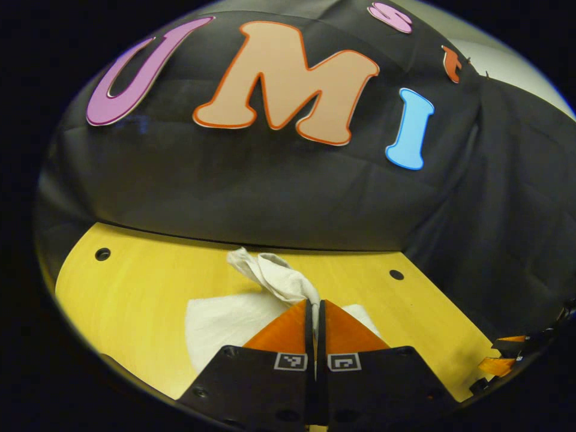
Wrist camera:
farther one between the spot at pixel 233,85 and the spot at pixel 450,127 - the spot at pixel 450,127
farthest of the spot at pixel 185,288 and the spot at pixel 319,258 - the spot at pixel 319,258
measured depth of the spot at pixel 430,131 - 428 millimeters
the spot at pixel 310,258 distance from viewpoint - 525 millimeters
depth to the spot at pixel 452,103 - 372 millimeters
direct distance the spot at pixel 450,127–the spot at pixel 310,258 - 717 millimeters
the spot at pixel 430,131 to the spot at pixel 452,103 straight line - 206 millimeters
